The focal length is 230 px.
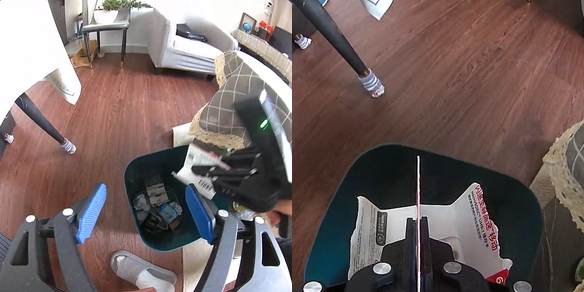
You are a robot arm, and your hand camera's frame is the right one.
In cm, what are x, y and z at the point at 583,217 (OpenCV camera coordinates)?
(13.0, 5.9, 16.1)

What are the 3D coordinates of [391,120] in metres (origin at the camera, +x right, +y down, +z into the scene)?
(-0.128, -0.072, 0.611)

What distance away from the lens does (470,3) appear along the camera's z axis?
0.888m

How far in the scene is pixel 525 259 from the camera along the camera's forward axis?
8.03 inches

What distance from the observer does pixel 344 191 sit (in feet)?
0.785

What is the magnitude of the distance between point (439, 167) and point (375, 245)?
0.500ft

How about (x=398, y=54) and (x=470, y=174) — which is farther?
(x=398, y=54)

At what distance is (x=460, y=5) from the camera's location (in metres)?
0.881

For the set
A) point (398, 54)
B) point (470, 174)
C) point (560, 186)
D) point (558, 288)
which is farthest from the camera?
point (398, 54)

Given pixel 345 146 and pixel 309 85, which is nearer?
pixel 345 146

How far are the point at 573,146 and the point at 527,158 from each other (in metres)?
0.386

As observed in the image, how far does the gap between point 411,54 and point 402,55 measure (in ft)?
0.105

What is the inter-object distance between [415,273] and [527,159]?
1.704 ft

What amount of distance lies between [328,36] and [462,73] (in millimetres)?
408

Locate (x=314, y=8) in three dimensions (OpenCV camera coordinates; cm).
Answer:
(-24.7, -29.6, 35.4)

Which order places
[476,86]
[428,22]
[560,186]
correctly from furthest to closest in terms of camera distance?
1. [428,22]
2. [476,86]
3. [560,186]

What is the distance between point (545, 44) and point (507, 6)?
303 millimetres

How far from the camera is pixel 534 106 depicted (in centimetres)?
61.1

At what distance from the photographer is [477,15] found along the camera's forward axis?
2.743 feet

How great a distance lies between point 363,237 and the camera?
0.114 m

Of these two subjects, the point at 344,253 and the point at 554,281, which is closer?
the point at 344,253

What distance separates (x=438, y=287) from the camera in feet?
0.231

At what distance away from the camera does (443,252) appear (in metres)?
0.093
